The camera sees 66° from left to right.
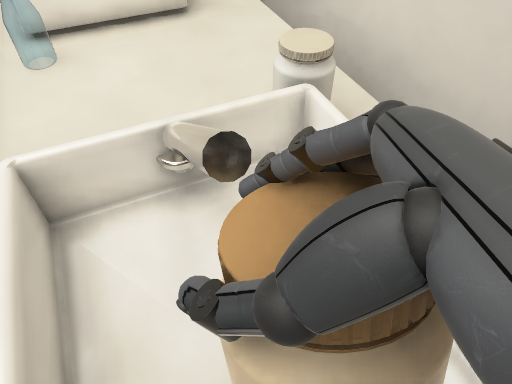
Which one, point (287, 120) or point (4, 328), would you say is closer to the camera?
point (4, 328)

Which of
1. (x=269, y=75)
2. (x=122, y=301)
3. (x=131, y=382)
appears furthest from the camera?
(x=269, y=75)

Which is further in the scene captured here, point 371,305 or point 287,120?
point 287,120

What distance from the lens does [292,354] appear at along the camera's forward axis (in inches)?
4.73

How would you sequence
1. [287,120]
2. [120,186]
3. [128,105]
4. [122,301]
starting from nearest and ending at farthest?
[122,301] < [120,186] < [287,120] < [128,105]

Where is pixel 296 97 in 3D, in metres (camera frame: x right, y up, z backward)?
(0.044, 0.103, -0.424)

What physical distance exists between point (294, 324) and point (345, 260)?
0.072 ft

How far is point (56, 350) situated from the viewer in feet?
0.983

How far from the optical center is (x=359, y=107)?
58.6cm

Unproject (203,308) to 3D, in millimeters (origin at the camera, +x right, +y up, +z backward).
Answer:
(-15, -34, -114)

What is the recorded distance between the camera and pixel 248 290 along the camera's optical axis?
10.3cm

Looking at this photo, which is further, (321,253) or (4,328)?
(4,328)

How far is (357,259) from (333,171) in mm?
92

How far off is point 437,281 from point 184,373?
0.278 m

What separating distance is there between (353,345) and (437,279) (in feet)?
0.173

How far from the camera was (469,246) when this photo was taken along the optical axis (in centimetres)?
6.5

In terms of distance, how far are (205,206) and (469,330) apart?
36.8cm

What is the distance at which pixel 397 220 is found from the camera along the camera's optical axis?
7.6cm

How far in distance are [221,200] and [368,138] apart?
313 millimetres

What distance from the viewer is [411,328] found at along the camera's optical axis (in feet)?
0.378

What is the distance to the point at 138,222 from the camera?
404 millimetres

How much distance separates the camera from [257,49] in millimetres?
713

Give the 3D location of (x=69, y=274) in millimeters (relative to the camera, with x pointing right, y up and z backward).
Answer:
(-173, -76, -362)
